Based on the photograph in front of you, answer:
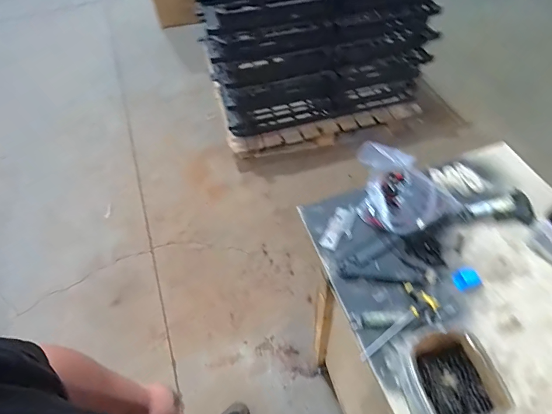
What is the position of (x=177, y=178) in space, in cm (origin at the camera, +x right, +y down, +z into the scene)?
(-53.3, -15.2, 199.0)

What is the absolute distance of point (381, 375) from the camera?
68.7cm

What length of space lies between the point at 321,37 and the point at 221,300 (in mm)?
1336

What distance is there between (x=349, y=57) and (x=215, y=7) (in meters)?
0.764

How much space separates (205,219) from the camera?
188.7cm

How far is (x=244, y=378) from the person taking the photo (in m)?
1.404

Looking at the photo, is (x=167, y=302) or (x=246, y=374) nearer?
(x=246, y=374)

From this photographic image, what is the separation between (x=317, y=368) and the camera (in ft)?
4.605

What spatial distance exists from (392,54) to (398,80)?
214 millimetres

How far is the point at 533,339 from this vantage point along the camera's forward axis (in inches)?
28.37

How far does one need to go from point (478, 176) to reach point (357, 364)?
743mm

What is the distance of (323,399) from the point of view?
1.342m

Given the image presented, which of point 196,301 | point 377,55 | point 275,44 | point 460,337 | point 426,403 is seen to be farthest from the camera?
point 377,55

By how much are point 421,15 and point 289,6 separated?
71.0cm

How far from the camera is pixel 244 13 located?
160.7 centimetres

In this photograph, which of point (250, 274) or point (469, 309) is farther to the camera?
point (250, 274)

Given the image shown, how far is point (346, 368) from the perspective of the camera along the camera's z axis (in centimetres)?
131.6

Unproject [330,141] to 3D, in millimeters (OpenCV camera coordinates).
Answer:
(315, -379, 2135)

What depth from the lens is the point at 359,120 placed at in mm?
2185

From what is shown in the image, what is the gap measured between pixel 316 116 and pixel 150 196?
40.88 inches

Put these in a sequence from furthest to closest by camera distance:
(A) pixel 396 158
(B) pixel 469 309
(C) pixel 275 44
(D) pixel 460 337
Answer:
(C) pixel 275 44 > (A) pixel 396 158 > (B) pixel 469 309 > (D) pixel 460 337

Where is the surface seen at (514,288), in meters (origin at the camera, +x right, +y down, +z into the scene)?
(0.510, 0.175, 0.791)

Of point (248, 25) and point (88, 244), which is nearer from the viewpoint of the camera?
point (248, 25)
